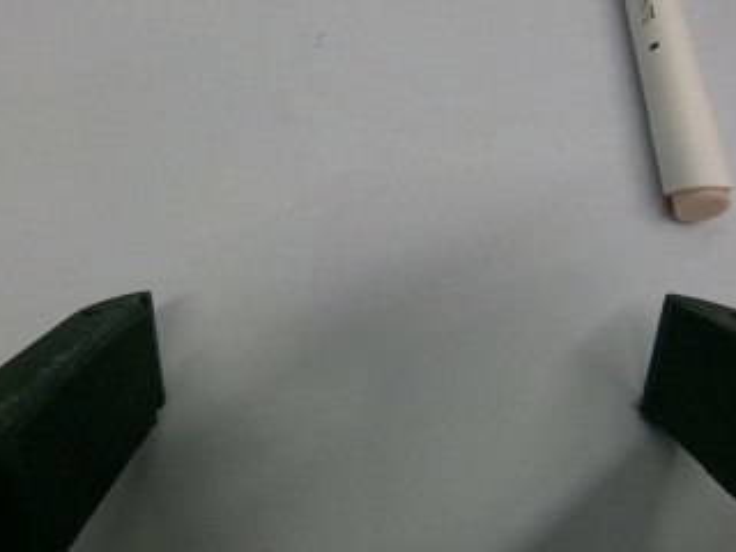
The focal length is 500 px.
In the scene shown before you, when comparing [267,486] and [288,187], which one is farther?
[288,187]

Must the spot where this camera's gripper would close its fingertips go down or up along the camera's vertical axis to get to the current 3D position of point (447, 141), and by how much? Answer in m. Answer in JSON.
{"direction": "up", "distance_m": 0.042}

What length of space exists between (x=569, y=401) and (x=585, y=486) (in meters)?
0.016

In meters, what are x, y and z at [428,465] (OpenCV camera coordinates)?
(0.012, 0.036, 0.095)

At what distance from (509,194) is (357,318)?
0.049 metres

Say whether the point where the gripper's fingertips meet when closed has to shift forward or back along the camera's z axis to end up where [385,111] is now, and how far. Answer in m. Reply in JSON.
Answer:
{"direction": "forward", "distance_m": 0.021}

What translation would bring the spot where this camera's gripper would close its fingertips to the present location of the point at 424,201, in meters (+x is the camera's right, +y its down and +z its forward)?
(0.006, -0.026, 0.008)

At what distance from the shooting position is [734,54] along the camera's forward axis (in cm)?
14.4

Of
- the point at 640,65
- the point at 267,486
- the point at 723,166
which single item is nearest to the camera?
the point at 267,486

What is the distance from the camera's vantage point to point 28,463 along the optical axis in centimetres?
5.6

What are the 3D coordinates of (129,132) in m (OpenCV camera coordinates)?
(-0.064, -0.038, 0.132)

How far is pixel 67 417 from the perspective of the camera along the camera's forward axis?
2.44 inches

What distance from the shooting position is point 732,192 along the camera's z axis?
0.123 m

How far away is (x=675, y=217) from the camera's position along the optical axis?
0.120 meters

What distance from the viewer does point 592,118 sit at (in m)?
0.133

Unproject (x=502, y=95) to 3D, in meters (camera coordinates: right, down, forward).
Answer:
(0.037, -0.049, 0.137)

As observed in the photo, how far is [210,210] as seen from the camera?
4.75 inches

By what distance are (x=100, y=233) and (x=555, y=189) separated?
0.364ft

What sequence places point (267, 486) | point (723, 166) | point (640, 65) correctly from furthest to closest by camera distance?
point (640, 65) > point (723, 166) > point (267, 486)

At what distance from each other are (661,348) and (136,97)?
0.458 ft

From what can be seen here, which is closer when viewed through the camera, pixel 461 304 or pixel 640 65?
pixel 461 304

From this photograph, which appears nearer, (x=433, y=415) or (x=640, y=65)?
(x=433, y=415)

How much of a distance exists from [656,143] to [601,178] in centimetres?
1.6

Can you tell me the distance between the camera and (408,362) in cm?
10.4

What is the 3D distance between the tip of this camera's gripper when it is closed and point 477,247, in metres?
0.023

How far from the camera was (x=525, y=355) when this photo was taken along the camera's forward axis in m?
0.105

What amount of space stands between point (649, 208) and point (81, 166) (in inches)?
5.61
